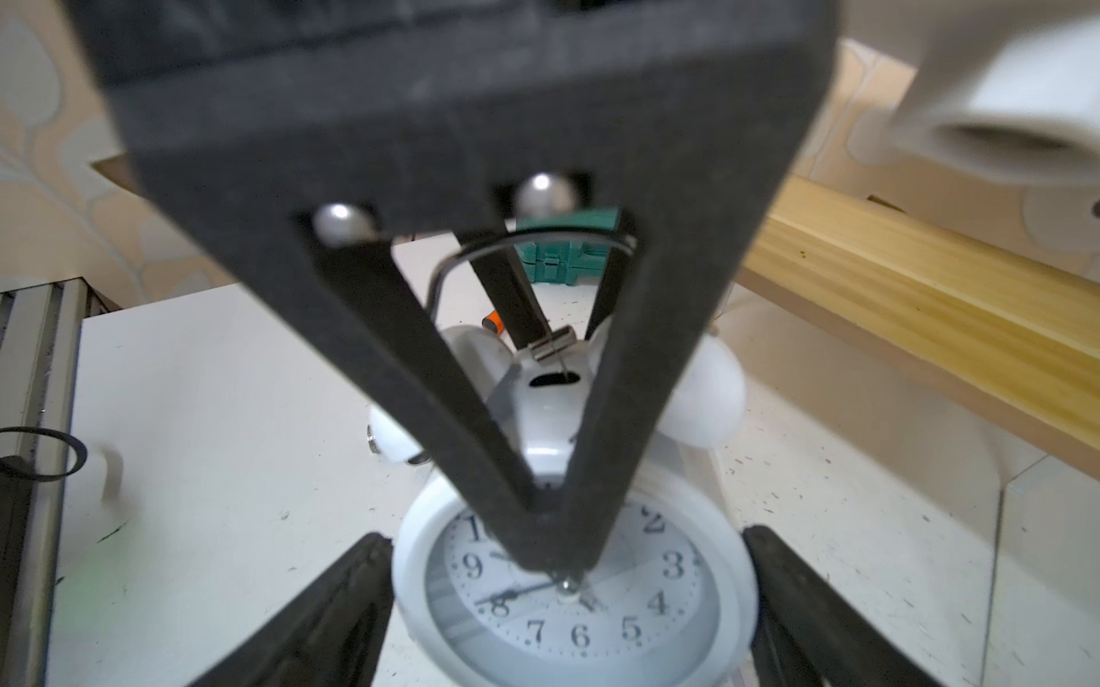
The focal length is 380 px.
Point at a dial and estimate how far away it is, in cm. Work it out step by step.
Pixel: (570, 618)
Opposite edges: (455, 587), (699, 579)
Span in the image = √((699 - 455)² + (587 - 579)²) = 244 px
Actual span ≈ 5.9 cm
Depth = focal length · actual span / span in the image = 380 · 5.9 / 244 = 9.2 cm
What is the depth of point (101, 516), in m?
0.23
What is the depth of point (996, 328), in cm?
19.4
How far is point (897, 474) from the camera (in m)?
0.32
